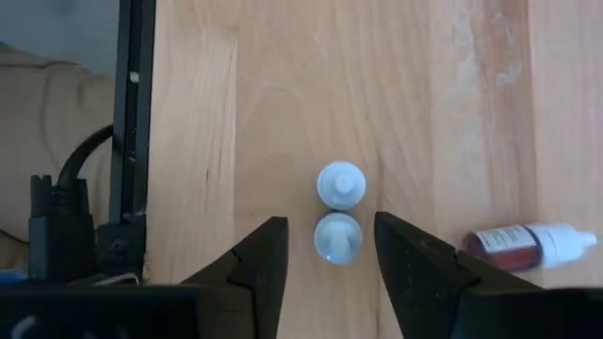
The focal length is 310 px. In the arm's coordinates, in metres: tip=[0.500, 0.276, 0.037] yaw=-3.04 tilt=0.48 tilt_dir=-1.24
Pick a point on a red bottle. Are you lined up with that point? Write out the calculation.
Red bottle: pixel (528, 246)
Where the gripper would land: (332, 222)
Gap right in the picture ≈ 0.075 m
Gap up in the picture ≈ -0.011 m
Picture right, in the arm's axes = (cos(yaw), sin(yaw)) = (cos(-3.04), sin(-3.04)) = (-0.995, -0.101)
Picture up, in the arm's axes = (-sin(yaw), cos(yaw)) = (0.101, -0.995)
Move = gap right × picture right + gap up × picture up = 0.075 × (-0.995, -0.101) + (-0.011) × (0.101, -0.995) = (-0.076, 0.003) m
New position = tip + move = (0.500, 0.276) + (-0.076, 0.003) = (0.424, 0.279) m
Length of the move = √((-0.076)² + 0.003²) = 0.076 m
Lined up (within 0.02 m)? 0.076 ≥ 0.02, so no
